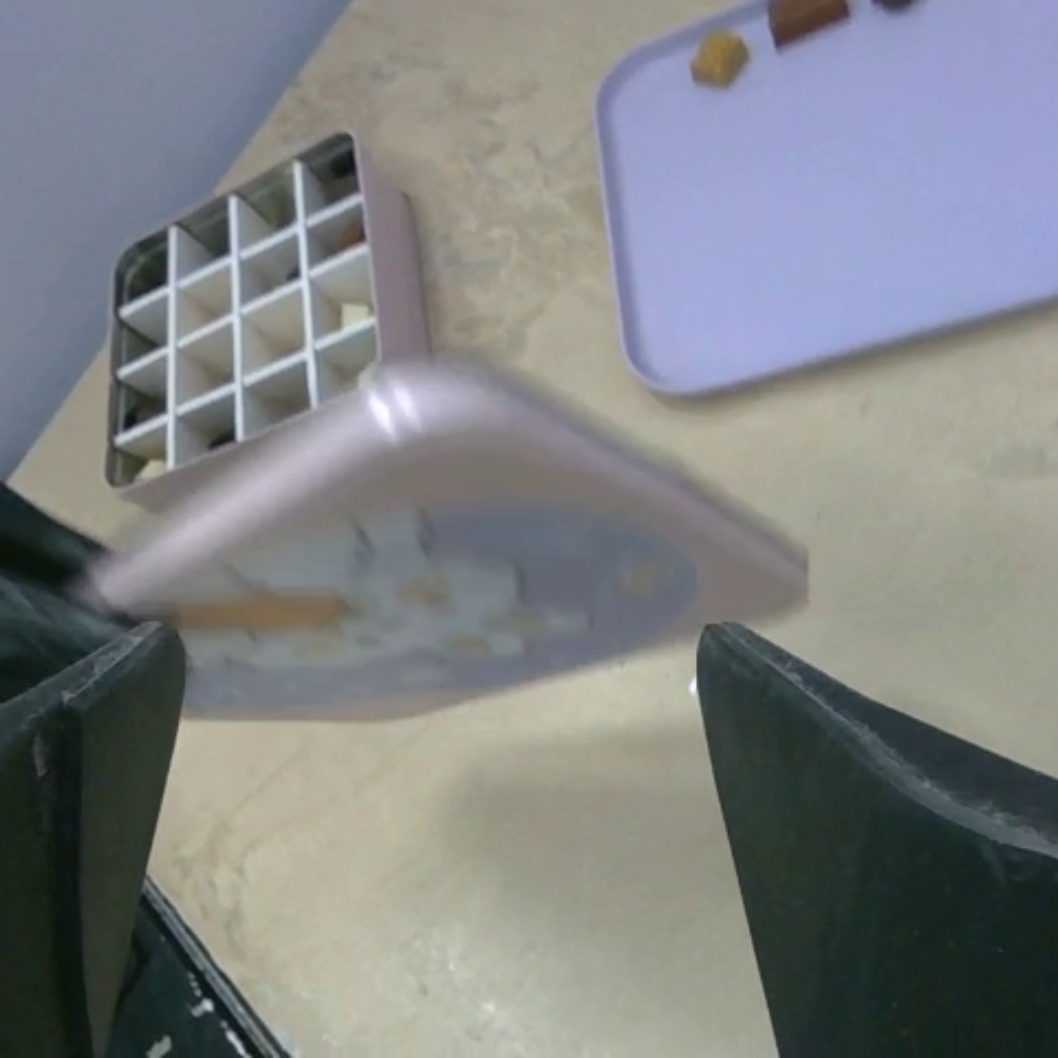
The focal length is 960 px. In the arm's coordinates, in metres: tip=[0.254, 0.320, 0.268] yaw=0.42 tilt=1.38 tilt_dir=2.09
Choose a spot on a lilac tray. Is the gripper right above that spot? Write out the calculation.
Lilac tray: at (986, 155)
Where the gripper would land: (776, 856)
Offset right in the image ≈ 0.134 m
Offset up in the image ≈ 0.276 m
Image right, in the arm's axes = (cos(yaw), sin(yaw)) = (cos(0.42), sin(0.42)) = (0.913, 0.408)
Image up, in the arm's axes = (-sin(yaw), cos(yaw)) = (-0.408, 0.913)
Move = offset right · image right + offset up · image up = 0.134 · (0.913, 0.408) + 0.276 · (-0.408, 0.913) = (0.010, 0.307) m
Target = tip + move = (0.254, 0.320) + (0.010, 0.307) = (0.264, 0.627) m
Distance to move = √(0.010² + 0.307²) = 0.307 m
Lined up (within 0.02 m)? 0.307 ≥ 0.02, so no
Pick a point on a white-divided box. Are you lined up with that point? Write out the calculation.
White-divided box: at (265, 296)
Where the gripper would land: (776, 856)
Offset right in the image ≈ -0.210 m
Offset up in the image ≈ 0.299 m
Image right, in the arm's axes = (cos(yaw), sin(yaw)) = (cos(0.42), sin(0.42)) = (0.913, 0.408)
Image up, in the arm's axes = (-sin(yaw), cos(yaw)) = (-0.408, 0.913)
Move = offset right · image right + offset up · image up = -0.210 · (0.913, 0.408) + 0.299 · (-0.408, 0.913) = (-0.314, 0.187) m
Target = tip + move = (0.254, 0.320) + (-0.314, 0.187) = (-0.060, 0.507) m
Distance to move = √((-0.314)² + 0.187²) = 0.365 m
Lined up (within 0.02 m)? 0.365 ≥ 0.02, so no
